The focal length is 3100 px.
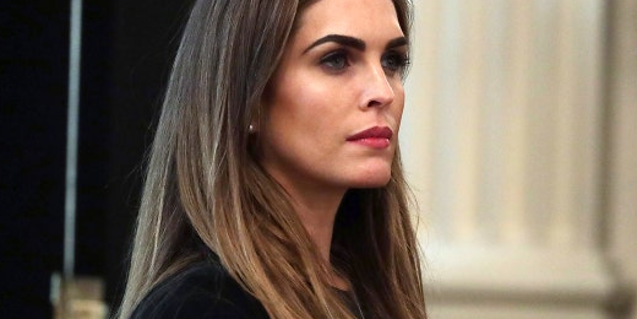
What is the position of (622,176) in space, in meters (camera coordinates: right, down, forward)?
(0.78, 0.04, 7.93)

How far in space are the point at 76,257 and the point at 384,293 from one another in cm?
269

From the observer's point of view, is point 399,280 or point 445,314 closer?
point 399,280

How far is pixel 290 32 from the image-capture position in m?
4.55

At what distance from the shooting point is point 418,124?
759cm

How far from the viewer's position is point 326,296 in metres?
4.49

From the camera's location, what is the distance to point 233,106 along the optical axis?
448 centimetres

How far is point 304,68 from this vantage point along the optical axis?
4558 mm

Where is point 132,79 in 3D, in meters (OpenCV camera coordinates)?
(-0.45, -0.19, 7.54)

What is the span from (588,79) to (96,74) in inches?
47.7

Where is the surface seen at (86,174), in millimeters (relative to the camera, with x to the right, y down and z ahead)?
(-570, 38, 7609)

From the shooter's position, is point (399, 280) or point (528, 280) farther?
point (528, 280)

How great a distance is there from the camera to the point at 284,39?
14.7 ft

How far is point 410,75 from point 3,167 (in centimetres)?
105

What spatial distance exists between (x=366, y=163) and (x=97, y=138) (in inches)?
123

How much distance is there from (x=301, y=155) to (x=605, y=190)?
3431 millimetres

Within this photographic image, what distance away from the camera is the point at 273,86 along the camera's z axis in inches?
180

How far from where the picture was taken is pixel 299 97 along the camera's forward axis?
4.54 meters

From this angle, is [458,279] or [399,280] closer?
[399,280]

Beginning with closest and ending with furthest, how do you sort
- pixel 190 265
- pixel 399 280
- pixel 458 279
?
pixel 190 265
pixel 399 280
pixel 458 279

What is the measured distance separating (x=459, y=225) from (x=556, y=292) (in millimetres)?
293

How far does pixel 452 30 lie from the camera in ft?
24.9

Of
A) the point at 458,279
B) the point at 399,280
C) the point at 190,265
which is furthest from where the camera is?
the point at 458,279
